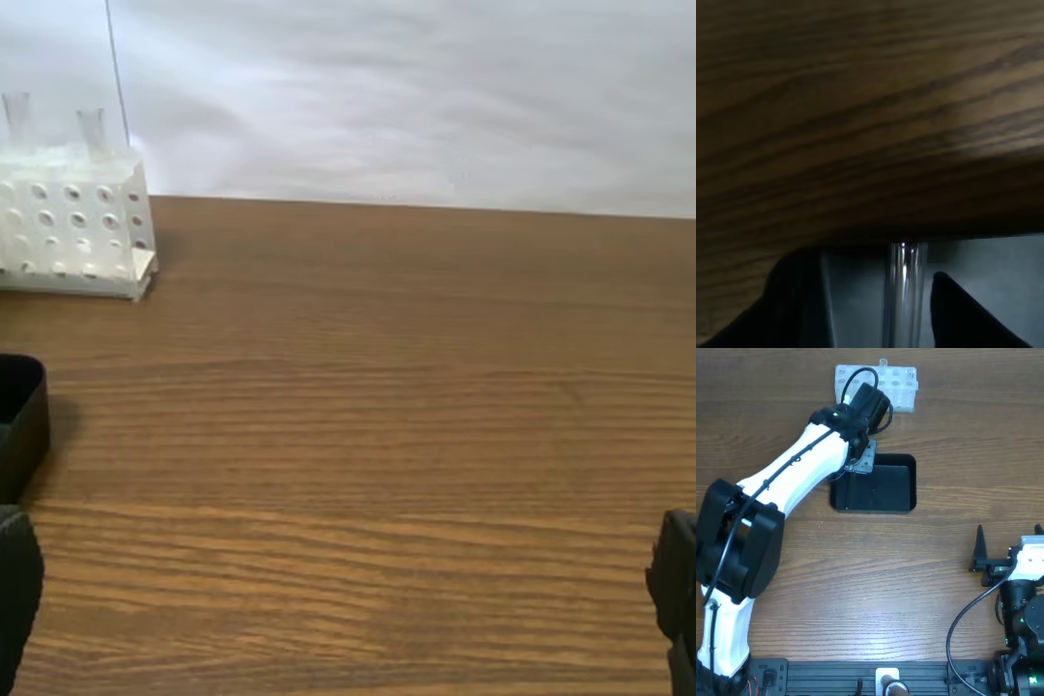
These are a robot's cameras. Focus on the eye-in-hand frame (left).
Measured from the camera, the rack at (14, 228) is 0.43 m away.
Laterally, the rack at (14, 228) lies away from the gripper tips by 0.25 m to the left.
